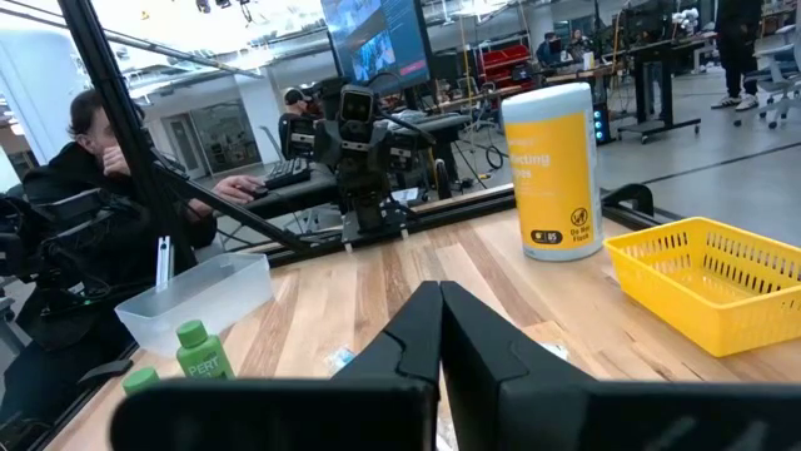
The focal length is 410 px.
Q: Judging by the camera image, is 'the gripper is not to the right of the small green bottle seen at column 202, row 356' false or true?
A: false
Q: Which half of the photo could you skip when looking for the small green bottle seen at column 202, row 356, left or right?
A: right
